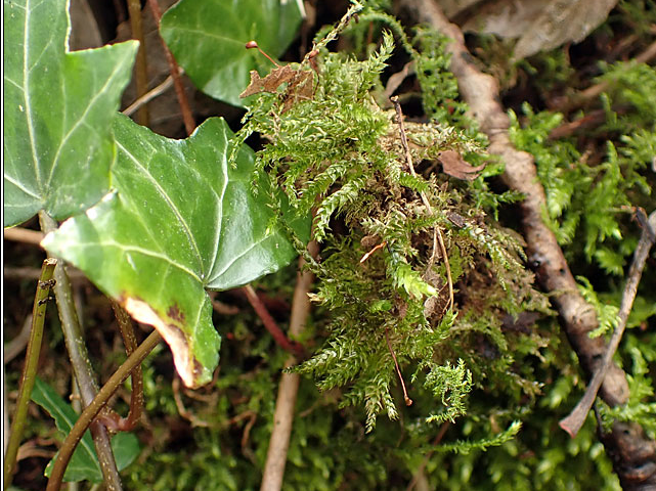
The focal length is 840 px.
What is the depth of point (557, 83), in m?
0.211
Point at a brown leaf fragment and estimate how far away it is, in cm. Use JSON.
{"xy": [280, 78], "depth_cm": 14.9}
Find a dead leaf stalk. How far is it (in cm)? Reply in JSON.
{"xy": [424, 196], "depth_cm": 14.7}
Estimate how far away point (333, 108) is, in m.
0.150
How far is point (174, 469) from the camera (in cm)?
19.7
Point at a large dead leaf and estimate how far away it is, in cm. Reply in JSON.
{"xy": [530, 15], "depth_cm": 20.1}
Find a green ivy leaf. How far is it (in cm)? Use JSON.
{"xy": [176, 236], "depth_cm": 13.4}
